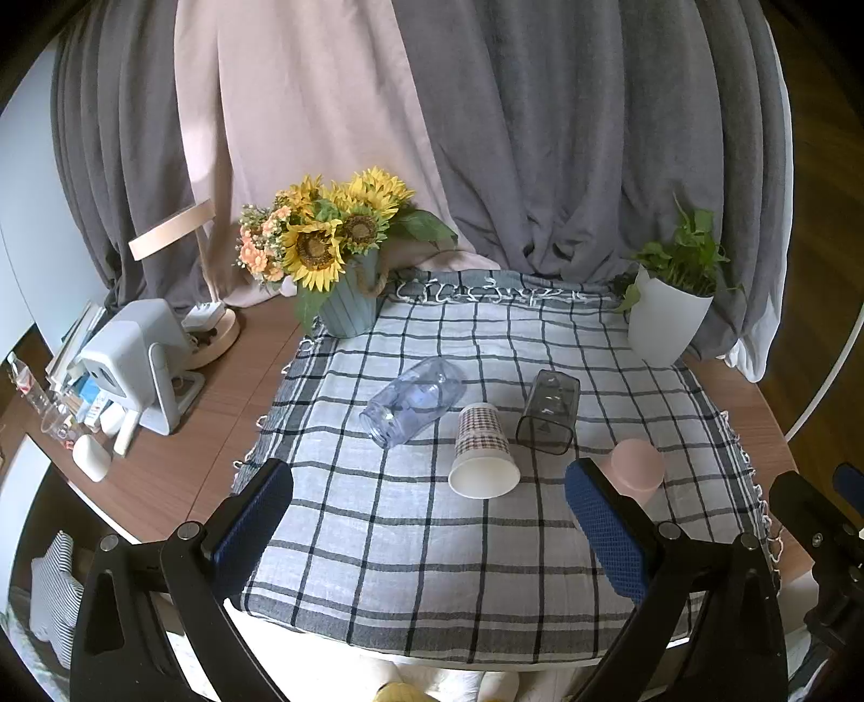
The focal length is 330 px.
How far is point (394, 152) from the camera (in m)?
0.469
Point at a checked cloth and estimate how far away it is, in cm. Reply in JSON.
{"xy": [410, 550], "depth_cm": 29.6}
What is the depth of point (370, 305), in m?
0.544
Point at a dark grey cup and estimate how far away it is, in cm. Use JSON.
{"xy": [547, 413], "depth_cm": 35.1}
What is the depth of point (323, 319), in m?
0.541
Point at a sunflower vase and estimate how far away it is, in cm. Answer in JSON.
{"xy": [345, 302], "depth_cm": 50.5}
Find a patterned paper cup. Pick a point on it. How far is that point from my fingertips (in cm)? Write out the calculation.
Where the fingertips would meet: at (428, 451), depth ~ 13.1 cm
Patterned paper cup: at (483, 451), depth ~ 30.7 cm
Ahead = object depth - fingertip depth = 30.7 - 13.1 = 17.6 cm
Right of the fingertips ~ 5.3 cm
Down from the fingertips ~ 4.8 cm
Total distance = sqrt(ahead**2 + right**2 + down**2) = sqrt(17.6**2 + 5.3**2 + 4.8**2) = 19.0 cm
